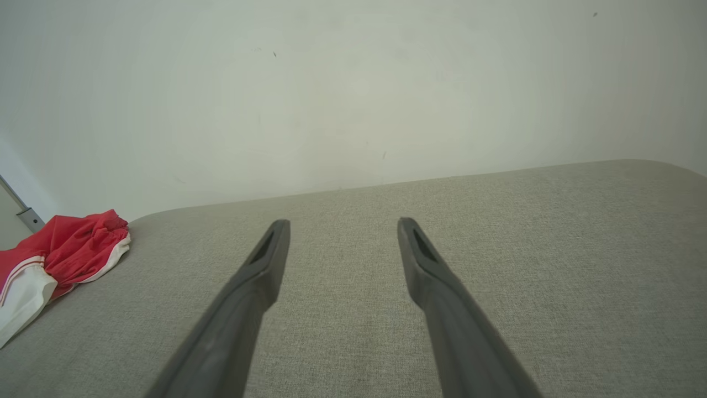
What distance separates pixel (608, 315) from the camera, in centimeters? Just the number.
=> 19.0
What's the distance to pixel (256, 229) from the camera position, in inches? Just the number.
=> 15.5
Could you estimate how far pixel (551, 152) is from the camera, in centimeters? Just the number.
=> 51.9
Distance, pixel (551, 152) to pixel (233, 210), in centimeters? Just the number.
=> 61.0
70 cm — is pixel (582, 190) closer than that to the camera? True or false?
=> True.
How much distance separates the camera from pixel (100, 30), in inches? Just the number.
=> 22.4
